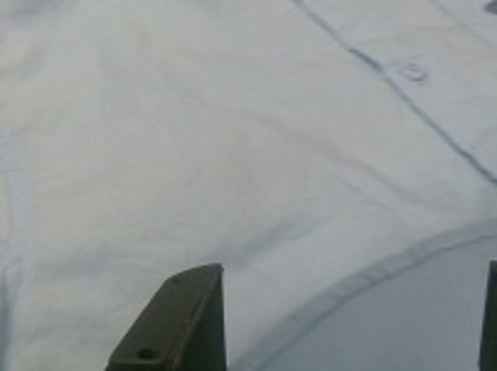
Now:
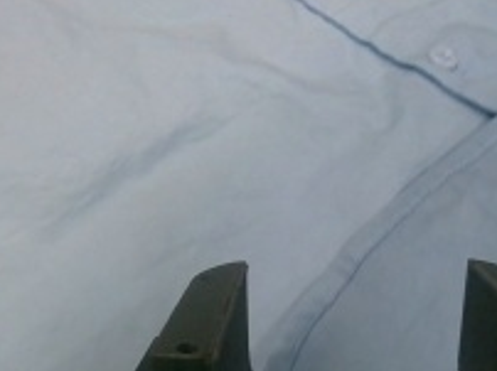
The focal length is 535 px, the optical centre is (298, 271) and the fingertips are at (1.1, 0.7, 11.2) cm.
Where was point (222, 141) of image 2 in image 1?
[316, 242]
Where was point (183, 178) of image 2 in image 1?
[274, 276]
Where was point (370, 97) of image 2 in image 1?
[463, 213]
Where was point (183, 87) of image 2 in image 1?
[287, 182]
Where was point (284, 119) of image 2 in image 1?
[377, 226]
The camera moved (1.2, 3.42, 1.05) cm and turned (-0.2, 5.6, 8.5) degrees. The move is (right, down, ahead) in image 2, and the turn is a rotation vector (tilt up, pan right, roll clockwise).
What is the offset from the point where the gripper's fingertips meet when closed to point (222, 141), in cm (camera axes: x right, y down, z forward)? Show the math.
Match in image 1: (316, 242)
Lens distortion: small
With the camera's turn undone = (316, 242) rotated by (0.2, -5.6, -8.5) degrees = (259, 242)
Parallax in y = 242 − 141 = 101 px
Pixels from centre = 242 − 271 = -29 px
Depth = (focal length × move down − pixels from centre × move ahead) / parallax = (535 × 3.42 − (-29) × 1.05) / 101 = (1829.7 − (-30.45)) / 101 = 1860.15 / 101 = 18.4 cm
Right of the camera = (x − centre x) × depth / focal length = (222 − 298) × 18.4 / 535 = -2.6 cm
Down from the camera = (y − centre y) × depth / focal length = (141 − 271) × 18.4 / 535 = -4.5 cm
From the fingertips = (right, down, depth) − fingertips = (-2.6, -4.5, 18.4) − (1.1, 0.7, 11.2) = (-3.7, -5.2, 7.2) cm
If I closed now, would that point be between the fingertips? no
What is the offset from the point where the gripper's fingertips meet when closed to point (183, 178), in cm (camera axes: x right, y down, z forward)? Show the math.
Match in image 1: (274, 276)
Lens distortion: small
With the camera's turn undone = (274, 276) rotated by (0.2, -5.6, -8.5) degrees = (222, 282)
Parallax in y = 282 − 178 = 104 px
Pixels from centre = 282 − 271 = 11 px
Depth = (focal length × move down − pixels from centre × move ahead) / parallax = (535 × 3.42 − 11 × 1.05) / 104 = (1829.7 − 11.55) / 104 = 1818.15 / 104 = 17.5 cm
Right of the camera = (x − centre x) × depth / focal length = (183 − 298) × 17.5 / 535 = -3.8 cm
Down from the camera = (y − centre y) × depth / focal length = (178 − 271) × 17.5 / 535 = -3.0 cm
From the fingertips = (right, down, depth) − fingertips = (-3.8, -3.0, 17.5) − (1.1, 0.7, 11.2) = (-4.9, -3.7, 6.3) cm
If I closed now, would that point be between the fingertips? no
